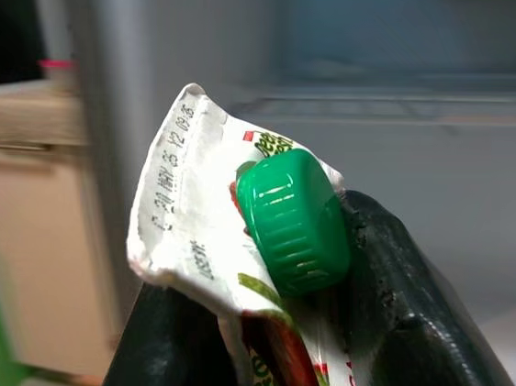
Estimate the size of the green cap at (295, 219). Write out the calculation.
Real span ≈ 2.7 cm
Edge pixels: (270, 157), (322, 287)
Span in the image = √((322 - 270)² + (287 - 157)²) = 140 px
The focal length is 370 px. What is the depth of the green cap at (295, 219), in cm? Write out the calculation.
Distance = focal length × real span / span in the image = 370 × 2.7 / 140 = 7.1 cm
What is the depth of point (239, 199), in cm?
7.2
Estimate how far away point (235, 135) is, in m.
0.091
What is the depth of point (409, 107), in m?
0.281
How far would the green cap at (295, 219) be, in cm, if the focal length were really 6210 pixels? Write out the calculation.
Distance = focal length × real span / span in the image = 6210 × 2.7 / 140 = 119.8 cm
